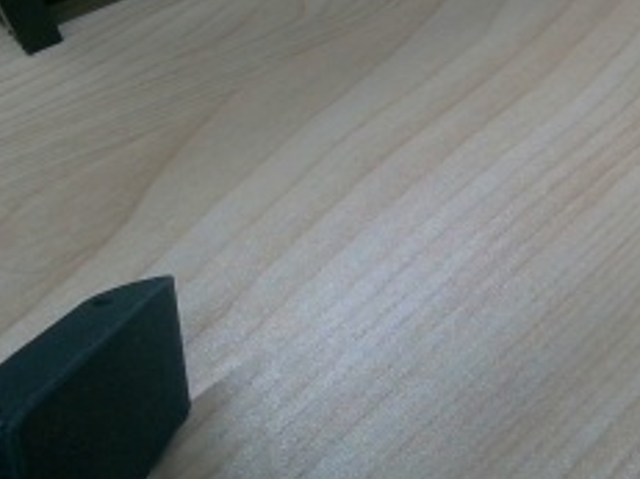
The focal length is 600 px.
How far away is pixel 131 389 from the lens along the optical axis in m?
0.065

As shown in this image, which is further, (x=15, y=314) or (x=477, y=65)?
(x=477, y=65)

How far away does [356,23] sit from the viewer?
0.142 metres

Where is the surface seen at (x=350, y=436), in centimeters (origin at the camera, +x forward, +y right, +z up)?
(8.0, 0.4, -2.6)

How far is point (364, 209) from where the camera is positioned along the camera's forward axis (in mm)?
105

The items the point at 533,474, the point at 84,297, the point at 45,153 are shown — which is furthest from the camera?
the point at 45,153

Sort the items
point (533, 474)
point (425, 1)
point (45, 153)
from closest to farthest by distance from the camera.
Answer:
1. point (533, 474)
2. point (45, 153)
3. point (425, 1)

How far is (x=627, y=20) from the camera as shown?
133 millimetres

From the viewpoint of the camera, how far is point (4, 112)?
0.438ft

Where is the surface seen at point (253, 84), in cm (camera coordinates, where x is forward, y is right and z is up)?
(13.0, -1.3, 3.2)

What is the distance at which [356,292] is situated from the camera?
9.4cm

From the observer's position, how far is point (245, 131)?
0.121m

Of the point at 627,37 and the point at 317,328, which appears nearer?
the point at 317,328

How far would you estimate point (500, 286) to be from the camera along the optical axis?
0.091 m

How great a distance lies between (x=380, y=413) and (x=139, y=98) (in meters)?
0.086

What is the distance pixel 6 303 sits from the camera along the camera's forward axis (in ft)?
0.332

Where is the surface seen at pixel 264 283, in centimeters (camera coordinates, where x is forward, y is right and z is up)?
(9.7, -0.8, -0.7)

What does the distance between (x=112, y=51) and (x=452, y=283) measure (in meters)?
0.097

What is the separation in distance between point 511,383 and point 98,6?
0.441 ft

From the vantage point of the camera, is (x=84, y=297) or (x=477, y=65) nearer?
(x=84, y=297)

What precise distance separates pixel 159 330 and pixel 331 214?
1.67 inches

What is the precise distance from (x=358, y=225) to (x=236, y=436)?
0.039 meters
